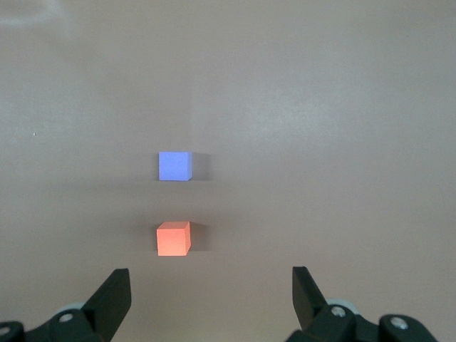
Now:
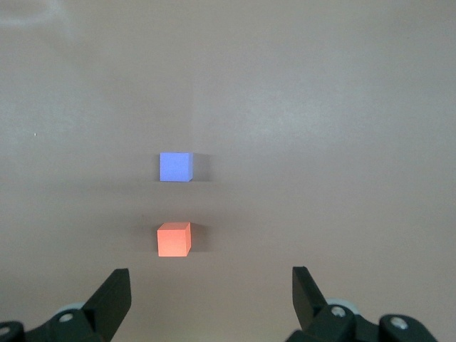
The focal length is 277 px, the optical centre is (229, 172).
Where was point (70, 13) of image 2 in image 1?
[69, 12]
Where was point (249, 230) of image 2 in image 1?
[249, 229]
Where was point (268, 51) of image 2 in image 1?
[267, 50]
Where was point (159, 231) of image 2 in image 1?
[158, 230]
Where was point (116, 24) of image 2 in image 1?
[114, 23]
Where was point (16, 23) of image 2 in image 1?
[14, 23]
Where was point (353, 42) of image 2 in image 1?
[351, 40]
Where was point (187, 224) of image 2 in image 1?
[187, 223]
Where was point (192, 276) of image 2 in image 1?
[192, 275]
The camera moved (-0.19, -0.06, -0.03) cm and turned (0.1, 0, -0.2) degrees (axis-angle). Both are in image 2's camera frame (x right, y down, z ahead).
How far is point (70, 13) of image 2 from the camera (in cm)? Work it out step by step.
Same point in image 1: (69, 12)
Lens distortion: small
Without the rotation = (69, 12) rotated by (-0.1, 0, 0.2) degrees = (70, 12)
Disparity in y = 12 - 13 = -1 px, too small to triangulate
Estimated depth: about 61.8 cm
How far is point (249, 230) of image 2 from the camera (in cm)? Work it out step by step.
Same point in image 1: (249, 229)
Lens distortion: small
Without the rotation = (249, 229) rotated by (-0.1, 0, 0.2) degrees = (249, 230)
Disparity in x = 249 - 249 = 0 px, too small to triangulate
Estimated depth: about 65.5 cm
